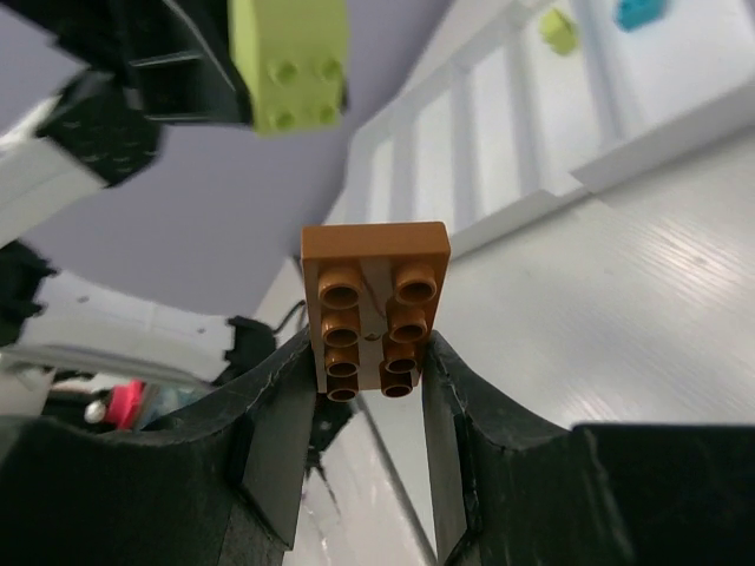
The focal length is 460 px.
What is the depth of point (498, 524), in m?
0.053
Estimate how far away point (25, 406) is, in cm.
89.4
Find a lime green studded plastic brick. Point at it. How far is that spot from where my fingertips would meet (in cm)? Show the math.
Where the fingertips would meet: at (370, 338), depth ~ 14.9 cm
Lime green studded plastic brick: at (289, 44), depth ~ 13.5 cm
Ahead = object depth - fingertip depth = 13.5 - 14.9 = -1.4 cm
Right of the fingertips ~ -2.3 cm
Down from the fingertips ~ -8.8 cm
Total distance = sqrt(ahead**2 + right**2 + down**2) = sqrt((-1.4)**2 + (-2.3)**2 + (-8.8)**2) = 9.2 cm
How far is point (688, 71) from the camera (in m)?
0.352
